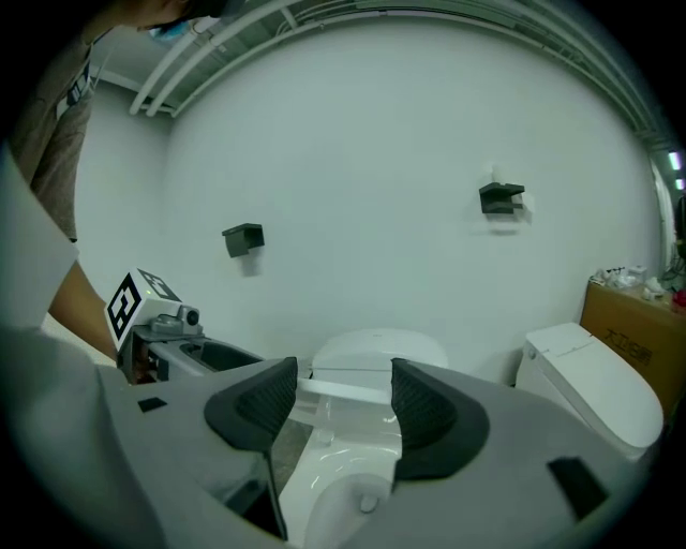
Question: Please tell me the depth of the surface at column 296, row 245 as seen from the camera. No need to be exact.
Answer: 695mm

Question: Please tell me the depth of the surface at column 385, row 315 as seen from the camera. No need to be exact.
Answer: 667mm

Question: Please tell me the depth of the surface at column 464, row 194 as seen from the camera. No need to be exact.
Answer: 510mm

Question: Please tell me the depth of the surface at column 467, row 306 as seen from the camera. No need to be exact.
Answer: 583mm

